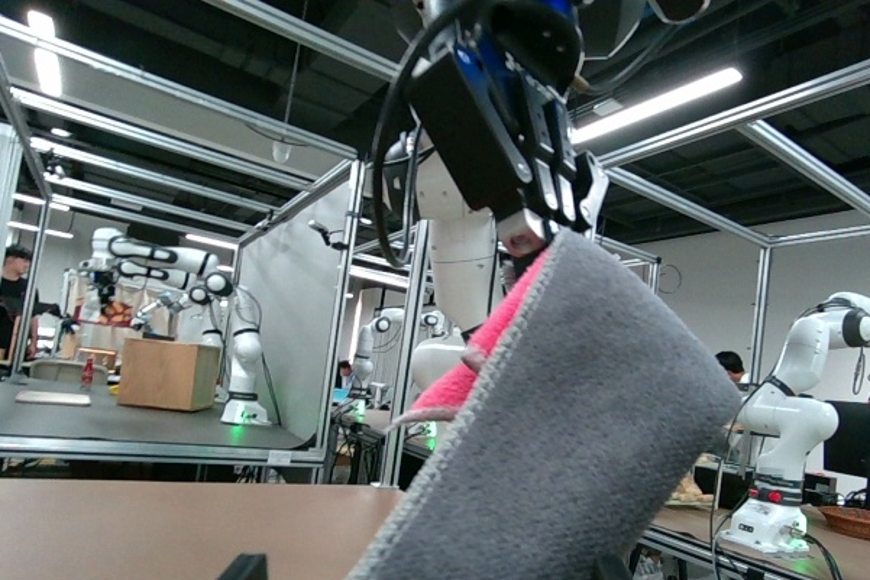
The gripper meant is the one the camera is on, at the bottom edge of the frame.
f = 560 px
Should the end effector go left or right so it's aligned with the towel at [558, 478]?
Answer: right
